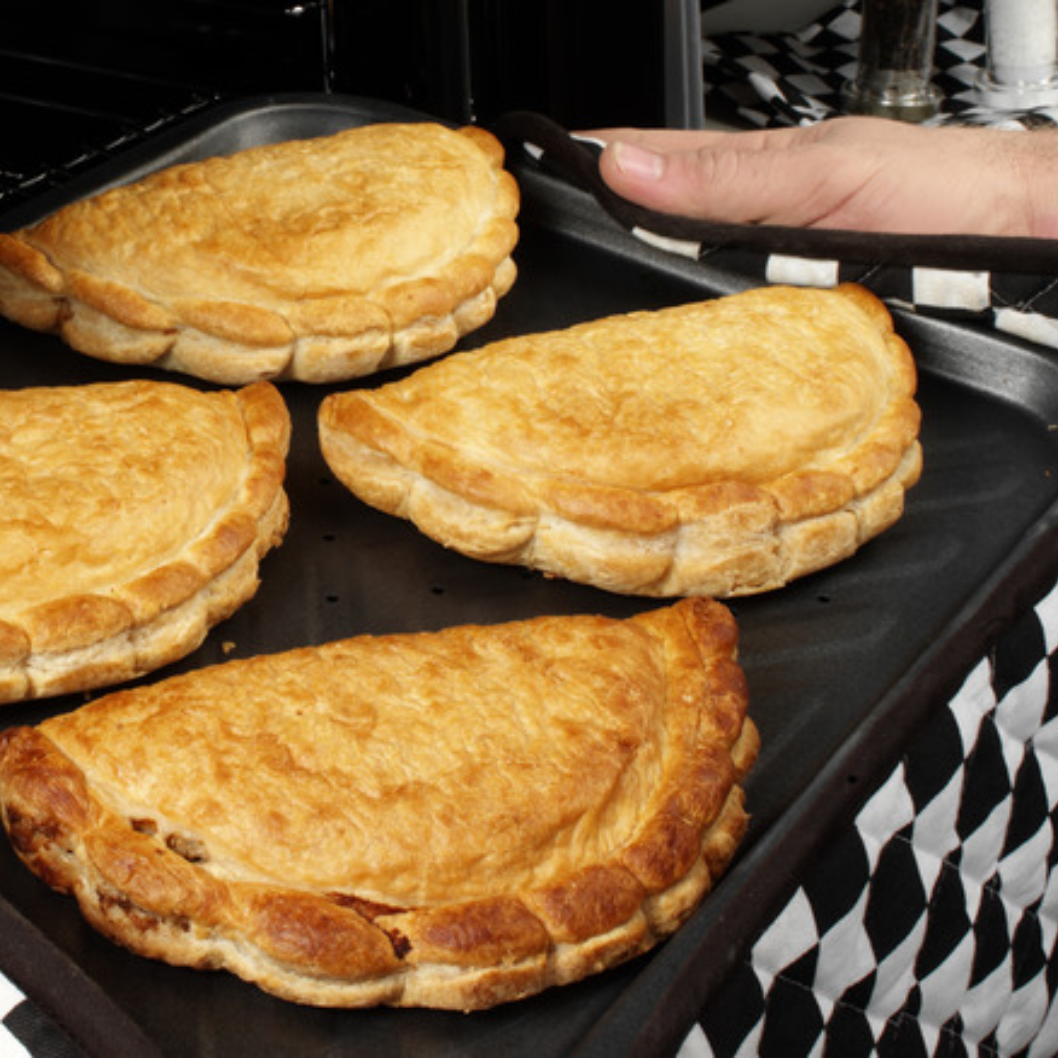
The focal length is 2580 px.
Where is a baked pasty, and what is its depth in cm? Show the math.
Location: (404, 803)
Endpoints: (13, 839), (745, 774)
Span in pixels = √((745 − 13)² + (839 − 774)²) = 735 px
True span ≈ 16.0 cm
Distance = focal length × true span ÷ span in pixels = 2580 × 16.0 ÷ 735 = 56.2 cm
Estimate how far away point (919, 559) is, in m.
0.681
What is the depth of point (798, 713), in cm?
63.0
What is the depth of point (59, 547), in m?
0.631
